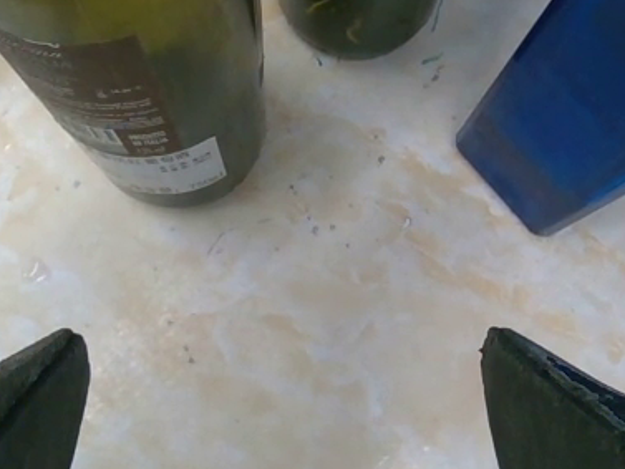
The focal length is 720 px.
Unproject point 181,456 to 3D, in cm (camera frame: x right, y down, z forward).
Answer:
(-5.3, 9.0, 28.9)

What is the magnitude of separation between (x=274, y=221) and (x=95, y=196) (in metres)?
0.078

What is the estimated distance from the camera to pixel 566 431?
0.341 ft

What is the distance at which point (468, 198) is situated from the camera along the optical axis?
1.036ft

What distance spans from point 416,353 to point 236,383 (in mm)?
76

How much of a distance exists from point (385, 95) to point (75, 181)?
0.142 meters

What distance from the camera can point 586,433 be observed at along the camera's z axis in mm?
97

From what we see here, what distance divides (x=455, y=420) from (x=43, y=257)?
0.609 feet

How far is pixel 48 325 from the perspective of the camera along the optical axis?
29.7cm

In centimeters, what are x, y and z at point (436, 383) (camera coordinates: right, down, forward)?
(5.2, 6.2, 29.9)

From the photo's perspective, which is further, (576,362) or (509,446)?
(576,362)

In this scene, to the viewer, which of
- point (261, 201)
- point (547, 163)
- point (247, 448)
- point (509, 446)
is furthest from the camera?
point (261, 201)

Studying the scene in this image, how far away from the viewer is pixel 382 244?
12.20 inches

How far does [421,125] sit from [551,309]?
0.321ft

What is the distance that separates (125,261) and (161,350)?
4.1 centimetres

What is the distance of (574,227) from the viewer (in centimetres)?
31.5

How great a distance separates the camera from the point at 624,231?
316 mm

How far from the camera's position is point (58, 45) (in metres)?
0.153

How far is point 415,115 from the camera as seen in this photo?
1.058ft

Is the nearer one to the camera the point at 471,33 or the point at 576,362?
the point at 576,362

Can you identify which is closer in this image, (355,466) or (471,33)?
(355,466)

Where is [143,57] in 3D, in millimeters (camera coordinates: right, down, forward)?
(-39, -41, 164)

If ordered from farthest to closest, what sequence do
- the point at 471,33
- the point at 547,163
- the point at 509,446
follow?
the point at 471,33, the point at 547,163, the point at 509,446
